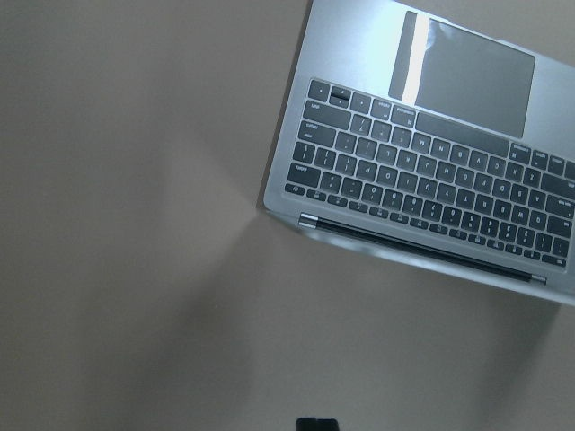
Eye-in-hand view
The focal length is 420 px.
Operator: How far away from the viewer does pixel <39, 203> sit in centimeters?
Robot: approximately 32.4 cm
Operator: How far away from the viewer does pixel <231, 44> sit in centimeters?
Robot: approximately 35.9 cm
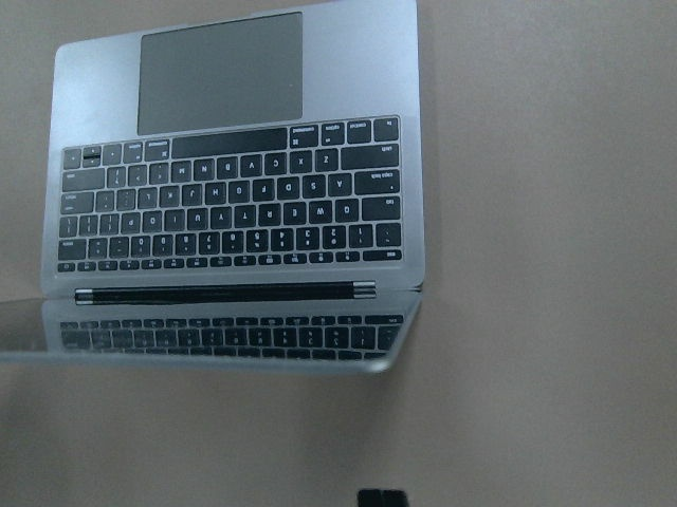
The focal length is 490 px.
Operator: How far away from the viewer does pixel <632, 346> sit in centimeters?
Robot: approximately 30.4 cm
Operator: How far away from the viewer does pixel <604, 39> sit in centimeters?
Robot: approximately 32.6 cm
